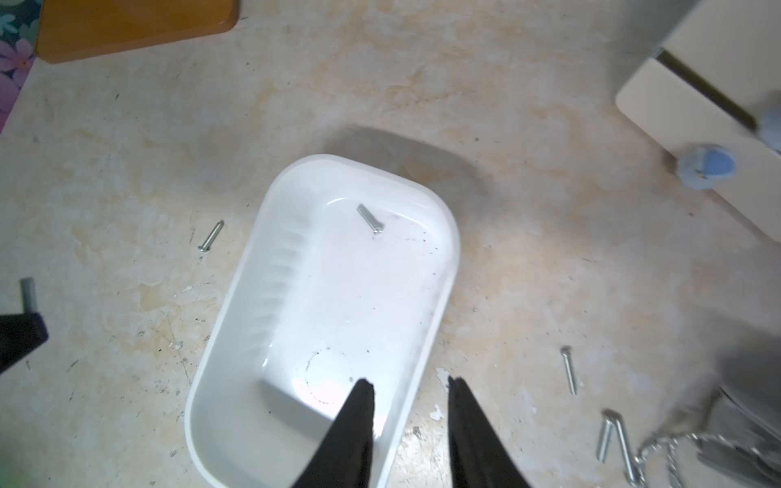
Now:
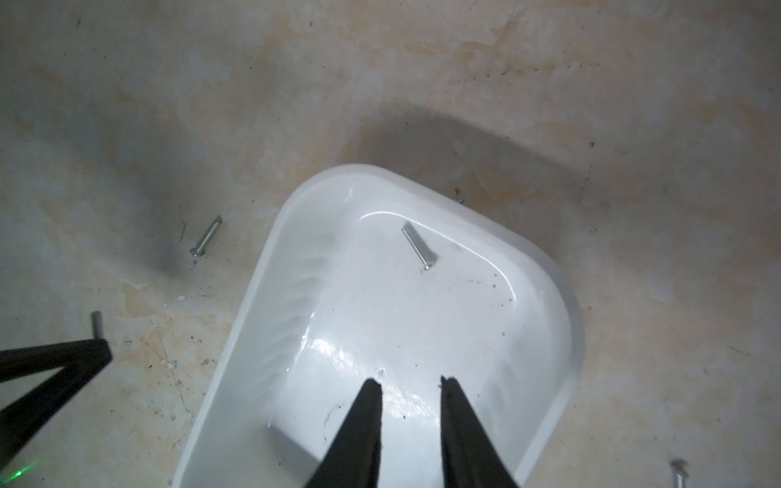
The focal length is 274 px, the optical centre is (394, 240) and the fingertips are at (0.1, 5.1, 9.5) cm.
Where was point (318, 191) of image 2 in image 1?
[294, 175]
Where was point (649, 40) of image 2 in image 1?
[502, 74]
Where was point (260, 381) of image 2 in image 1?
[250, 341]
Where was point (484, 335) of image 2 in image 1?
[420, 277]
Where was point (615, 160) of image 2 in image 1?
[492, 147]
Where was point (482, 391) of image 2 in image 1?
[422, 318]
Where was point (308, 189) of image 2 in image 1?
[286, 174]
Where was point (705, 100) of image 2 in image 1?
[539, 106]
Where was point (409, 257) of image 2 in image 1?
[363, 228]
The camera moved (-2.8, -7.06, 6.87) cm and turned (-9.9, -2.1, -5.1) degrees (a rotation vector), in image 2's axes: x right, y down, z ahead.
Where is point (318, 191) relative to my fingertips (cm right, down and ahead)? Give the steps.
Same point in image 1: (294, 175)
Lens distortion: small
With the camera's turn undone = (294, 175) rotated by (9.9, 2.1, 5.1) degrees = (308, 115)
Parallax in y = 115 - 191 = -76 px
Pixels from centre = 115 - 240 = -125 px
Depth = (focal length · move down - pixels from centre · move ahead) / parallax = (274 · (-7.06) - (-125) · 6.87) / (-76) = (-1934.44 - (-858.75)) / (-76) = -1075.69 / (-76) = 14.2 cm
Right of the camera ≈ -4.0 cm
Down from the camera ≈ -2.4 cm
From the fingertips = (right, down, depth) - fingertips = (-4.0, -2.4, 14.2) - (0.1, 5.1, 9.5) = (-4.1, -7.5, 4.7) cm
Between the fingers? no
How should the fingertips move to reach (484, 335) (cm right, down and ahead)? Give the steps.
Same point in image 1: (420, 277)
Lens distortion: small
With the camera's turn undone = (420, 277) rotated by (9.9, 2.1, 5.1) degrees = (429, 232)
Parallax in y = 232 - 335 = -103 px
Pixels from centre = 232 - 240 = -8 px
Depth = (focal length · move down - pixels from centre · move ahead) / parallax = (274 · (-7.06) - (-8) · 6.87) / (-103) = (-1934.44 - (-54.96)) / (-103) = -1879.48 / (-103) = 18.2 cm
Right of the camera ≈ 6.0 cm
Down from the camera ≈ 5.9 cm
From the fingertips = (right, down, depth) - fingertips = (6.0, 5.9, 18.2) - (0.1, 5.1, 9.5) = (5.9, 0.8, 8.7) cm
Between the fingers? no
